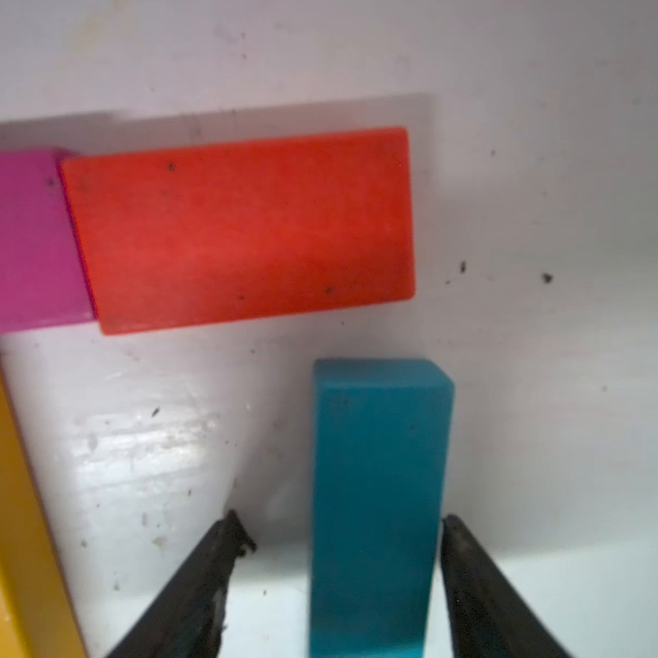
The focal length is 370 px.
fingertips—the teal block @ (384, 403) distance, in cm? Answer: My estimate: 4.4 cm.
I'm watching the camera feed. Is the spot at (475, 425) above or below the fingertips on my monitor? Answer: The spot at (475, 425) appears above the fingertips in the picture.
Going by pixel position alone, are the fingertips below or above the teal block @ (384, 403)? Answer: In the picture, the fingertips are below the teal block @ (384, 403).
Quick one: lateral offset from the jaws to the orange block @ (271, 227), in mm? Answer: Should be 11 mm to the left.
